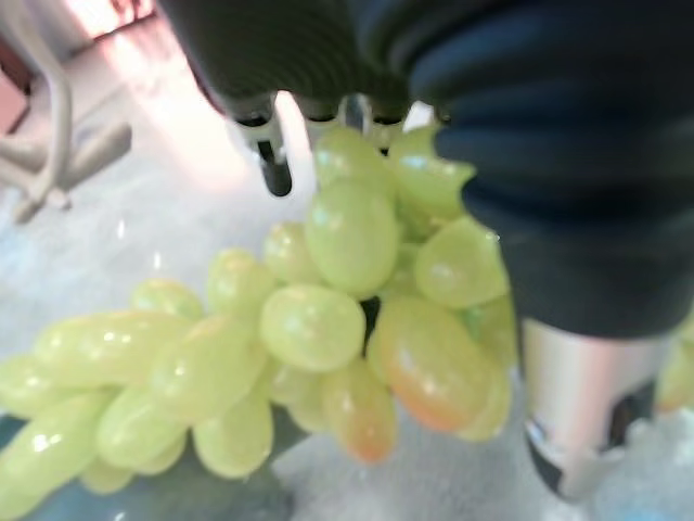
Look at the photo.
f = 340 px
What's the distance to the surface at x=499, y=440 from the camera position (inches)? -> About 4.2 inches.
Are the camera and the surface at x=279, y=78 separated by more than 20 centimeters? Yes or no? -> No
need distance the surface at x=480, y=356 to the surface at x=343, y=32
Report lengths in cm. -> My estimate is 7.9 centimeters.
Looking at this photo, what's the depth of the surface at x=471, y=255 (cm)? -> Roughly 8.7 centimeters.
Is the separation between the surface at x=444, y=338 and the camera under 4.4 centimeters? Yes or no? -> No
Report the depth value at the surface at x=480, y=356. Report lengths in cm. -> Somewhere near 8.6 centimeters.
